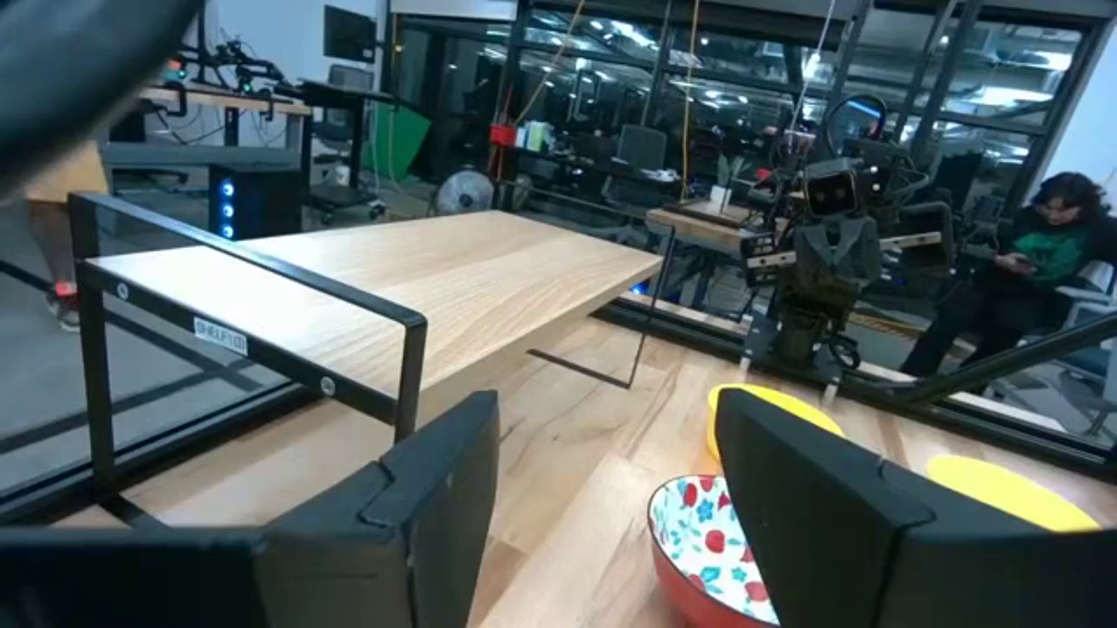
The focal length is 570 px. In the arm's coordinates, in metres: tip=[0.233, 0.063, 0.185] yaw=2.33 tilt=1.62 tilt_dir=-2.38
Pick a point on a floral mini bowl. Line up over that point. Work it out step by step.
Floral mini bowl: pixel (707, 569)
Going straight down, the gripper lands: below the image
Error right in the image ≈ 0.113 m
Error up in the image ≈ 0.195 m
Image right, in the arm's axes = (cos(yaw), sin(yaw)) = (cos(2.33), sin(2.33)) = (-0.688, 0.725)
Image up, in the arm's axes = (-sin(yaw), cos(yaw)) = (-0.725, -0.688)
Move = error right × image right + error up × image up = 0.113 × (-0.688, 0.725) + 0.195 × (-0.725, -0.688) = (-0.219, -0.052) m
Goal = tip + move = (0.233, 0.063) + (-0.219, -0.052) = (0.014, 0.011) m
Distance to move = √((-0.219)² + (-0.052)²) = 0.225 m
Lined up before moving (within 0.02 m)? 0.225 ≥ 0.02, so no
